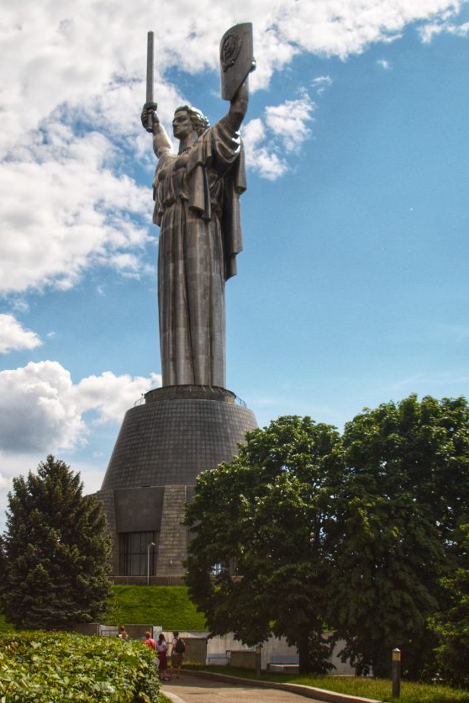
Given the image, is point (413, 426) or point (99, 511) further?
point (99, 511)

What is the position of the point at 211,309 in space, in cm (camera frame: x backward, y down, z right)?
(-4523, -234, -128)

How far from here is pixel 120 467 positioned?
43488mm

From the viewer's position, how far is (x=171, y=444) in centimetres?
4222

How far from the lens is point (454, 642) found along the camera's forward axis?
42.2 feet

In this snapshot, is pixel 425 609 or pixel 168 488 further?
pixel 168 488

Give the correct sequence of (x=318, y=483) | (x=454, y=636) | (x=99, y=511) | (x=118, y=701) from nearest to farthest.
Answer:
(x=118, y=701)
(x=454, y=636)
(x=318, y=483)
(x=99, y=511)

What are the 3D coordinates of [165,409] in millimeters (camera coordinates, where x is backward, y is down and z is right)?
(-43355, 3107, -3686)

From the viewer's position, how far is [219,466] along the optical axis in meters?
27.4

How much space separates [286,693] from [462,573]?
574cm

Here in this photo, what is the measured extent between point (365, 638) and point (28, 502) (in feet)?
46.0

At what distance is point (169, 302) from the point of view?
149ft

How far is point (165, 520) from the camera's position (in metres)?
39.7

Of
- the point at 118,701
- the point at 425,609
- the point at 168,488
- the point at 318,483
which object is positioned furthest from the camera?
the point at 168,488

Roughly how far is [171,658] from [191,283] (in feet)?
81.9

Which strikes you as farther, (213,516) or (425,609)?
(213,516)

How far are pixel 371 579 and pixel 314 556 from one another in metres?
2.86

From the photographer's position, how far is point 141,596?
35.0 metres

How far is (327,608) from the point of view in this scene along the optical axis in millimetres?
20779

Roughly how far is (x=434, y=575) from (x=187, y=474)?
21850 millimetres

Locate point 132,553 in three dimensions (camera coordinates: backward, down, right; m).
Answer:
(-42.04, 10.47, -5.29)

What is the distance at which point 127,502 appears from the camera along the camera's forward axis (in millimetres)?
41423

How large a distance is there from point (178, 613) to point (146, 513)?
27.0 ft
